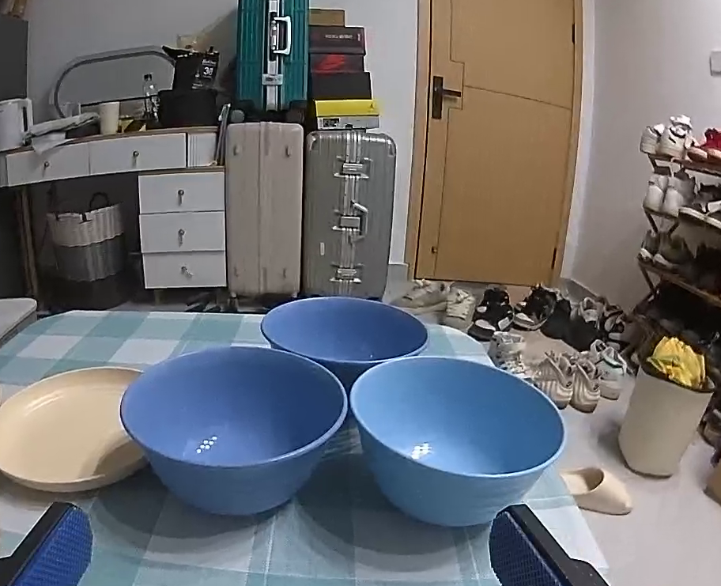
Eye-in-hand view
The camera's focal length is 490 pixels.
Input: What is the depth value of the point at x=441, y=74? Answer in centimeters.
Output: The depth is 223.5 cm.
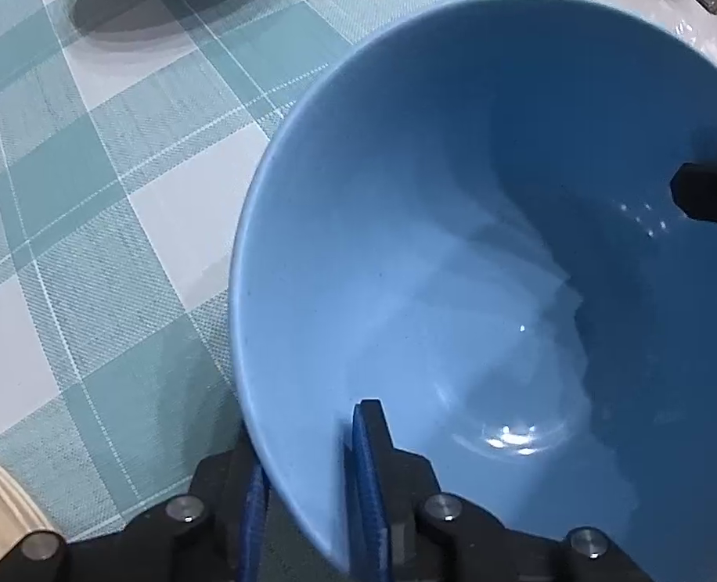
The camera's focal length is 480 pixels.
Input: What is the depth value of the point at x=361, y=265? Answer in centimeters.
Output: The depth is 14.7 cm.
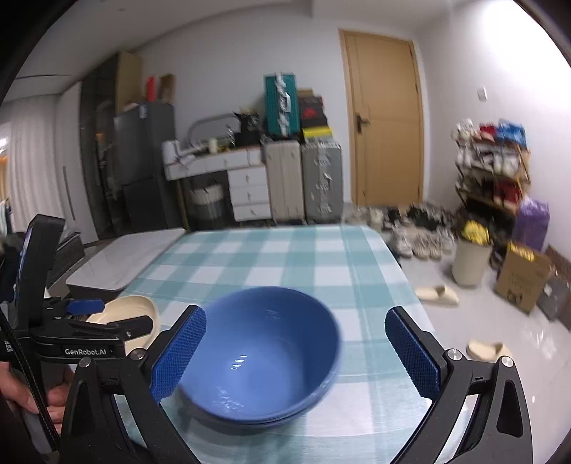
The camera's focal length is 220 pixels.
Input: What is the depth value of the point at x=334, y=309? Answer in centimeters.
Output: The depth is 37.4 cm.
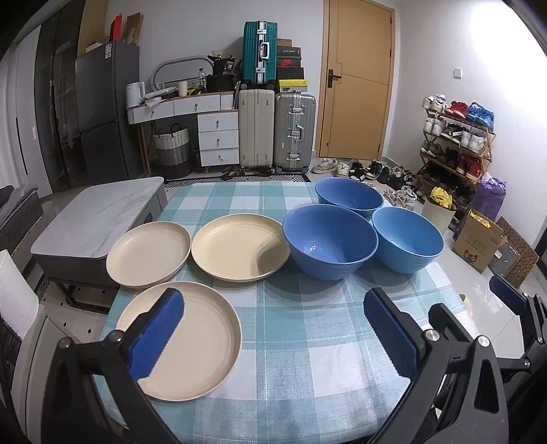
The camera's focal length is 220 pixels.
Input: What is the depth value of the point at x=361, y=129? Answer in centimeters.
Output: The depth is 227.2 cm.
